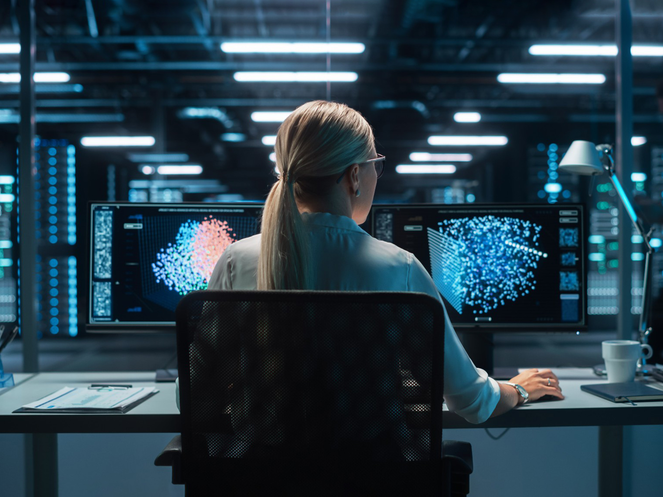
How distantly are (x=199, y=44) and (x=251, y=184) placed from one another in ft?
6.27

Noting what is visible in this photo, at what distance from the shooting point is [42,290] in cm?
554

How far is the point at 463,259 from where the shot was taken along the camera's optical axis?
1.55 m

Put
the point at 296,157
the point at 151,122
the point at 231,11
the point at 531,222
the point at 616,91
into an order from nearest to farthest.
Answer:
the point at 296,157 → the point at 531,222 → the point at 616,91 → the point at 231,11 → the point at 151,122

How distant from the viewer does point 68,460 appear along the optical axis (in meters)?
1.97

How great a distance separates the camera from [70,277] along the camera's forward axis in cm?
533

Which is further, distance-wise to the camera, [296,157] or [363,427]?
[296,157]

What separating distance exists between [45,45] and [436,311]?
742 cm

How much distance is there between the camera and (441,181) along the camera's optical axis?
658 cm

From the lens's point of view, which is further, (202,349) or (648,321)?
(648,321)

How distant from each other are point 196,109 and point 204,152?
756mm

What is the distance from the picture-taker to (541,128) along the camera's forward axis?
7238 millimetres

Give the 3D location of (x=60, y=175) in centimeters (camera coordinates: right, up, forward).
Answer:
(-285, 76, 529)

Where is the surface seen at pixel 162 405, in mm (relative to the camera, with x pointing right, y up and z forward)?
(-423, -394, 1258)

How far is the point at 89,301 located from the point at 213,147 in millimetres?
5518

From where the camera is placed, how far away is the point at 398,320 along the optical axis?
29.4 inches

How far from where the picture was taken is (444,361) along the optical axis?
0.87m

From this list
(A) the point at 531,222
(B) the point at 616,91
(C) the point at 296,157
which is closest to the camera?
(C) the point at 296,157

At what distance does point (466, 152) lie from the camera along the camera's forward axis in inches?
276

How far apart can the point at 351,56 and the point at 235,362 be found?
662 cm

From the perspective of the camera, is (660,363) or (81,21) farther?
(81,21)

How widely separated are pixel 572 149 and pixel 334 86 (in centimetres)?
606

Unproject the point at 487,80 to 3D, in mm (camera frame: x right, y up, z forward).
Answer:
(2215, 2382, 7151)
